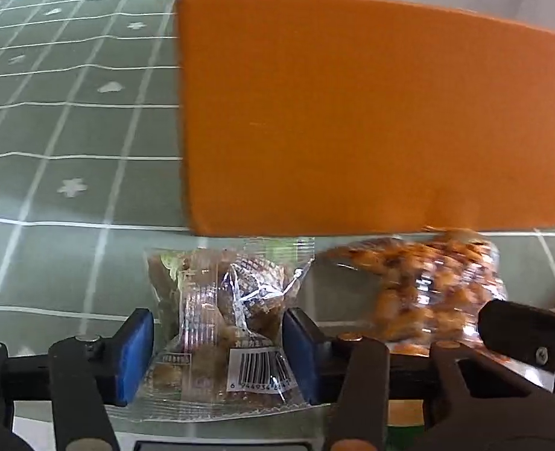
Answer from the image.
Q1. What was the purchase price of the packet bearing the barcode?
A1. The price cannot be determined from the photograph.

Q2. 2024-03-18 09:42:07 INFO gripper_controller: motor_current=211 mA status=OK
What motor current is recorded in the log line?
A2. 211 mA

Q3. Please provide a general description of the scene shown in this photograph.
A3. A black gripper with blue pads on its fingers is positioned around a clear plastic packet with brownish contents and a barcode label. Another shiny packet lies to the right, and a large orange object stands behind them. The items rest on a grey-green surface patterned with pale grid lines and small star-like or floral motifs.

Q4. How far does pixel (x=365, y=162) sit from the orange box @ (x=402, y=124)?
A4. 2.3 centimetres

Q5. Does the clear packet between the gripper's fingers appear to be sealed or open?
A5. It appears to be sealed.

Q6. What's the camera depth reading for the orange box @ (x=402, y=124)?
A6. 16.5 centimetres

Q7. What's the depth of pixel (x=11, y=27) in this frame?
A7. 34.2 centimetres

